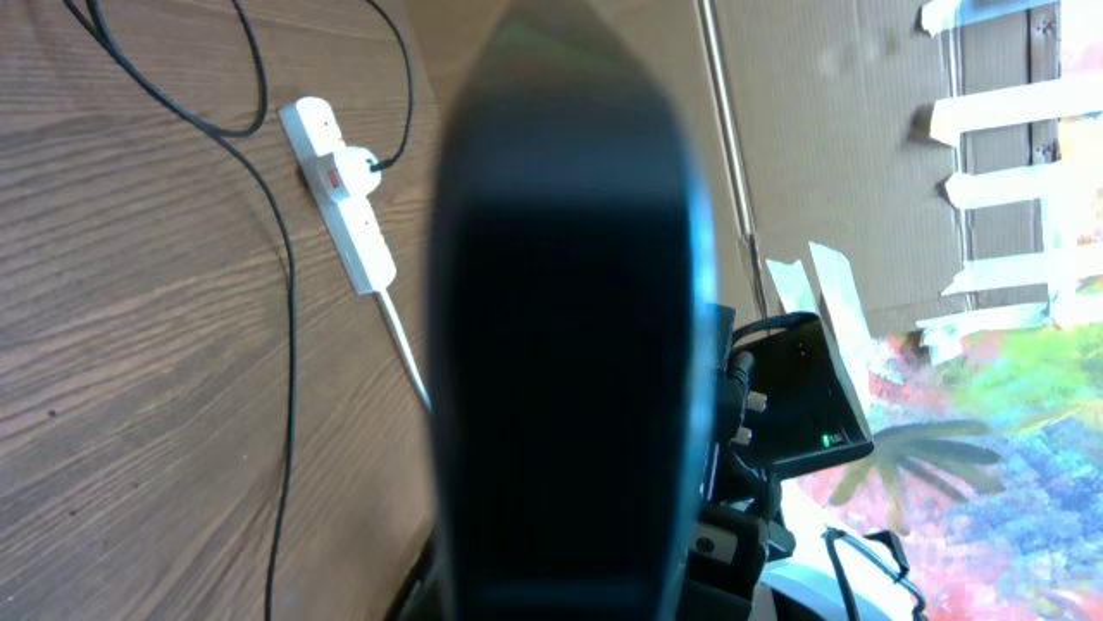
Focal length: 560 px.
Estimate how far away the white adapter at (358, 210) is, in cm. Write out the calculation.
Physical size ≈ 20.7 cm
Edge pixels: (309, 97), (390, 283)
Size in pixels = √((390 - 309)² + (283 - 97)²) = 203 px
Depth = focal length · physical size / size in pixels = 560 · 20.7 / 203 = 57.1 cm
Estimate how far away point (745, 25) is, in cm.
81.0
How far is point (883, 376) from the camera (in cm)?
97.1
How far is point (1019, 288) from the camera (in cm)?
87.1
